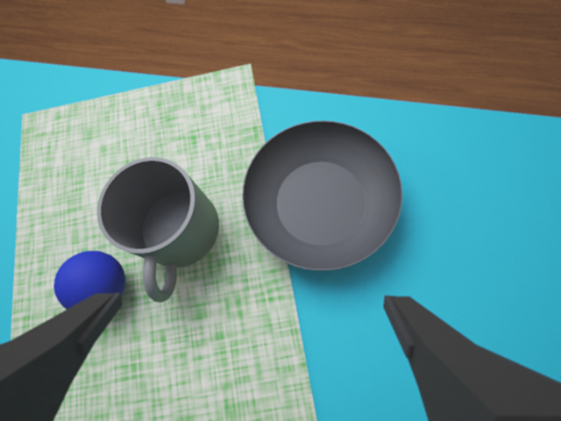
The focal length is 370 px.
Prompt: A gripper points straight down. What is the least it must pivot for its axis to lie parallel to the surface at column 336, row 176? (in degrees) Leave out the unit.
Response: 90

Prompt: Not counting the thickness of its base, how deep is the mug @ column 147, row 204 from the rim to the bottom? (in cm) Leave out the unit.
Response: 7.3

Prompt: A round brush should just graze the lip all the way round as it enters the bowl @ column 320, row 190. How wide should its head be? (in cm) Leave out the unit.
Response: 13.7

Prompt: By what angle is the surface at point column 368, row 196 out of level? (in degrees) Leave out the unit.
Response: 29

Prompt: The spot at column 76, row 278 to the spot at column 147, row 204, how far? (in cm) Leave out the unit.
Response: 9.4

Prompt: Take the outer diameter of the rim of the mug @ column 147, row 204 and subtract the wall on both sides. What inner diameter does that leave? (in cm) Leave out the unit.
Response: 7.4

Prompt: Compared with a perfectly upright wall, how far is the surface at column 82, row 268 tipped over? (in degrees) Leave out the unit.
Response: 67

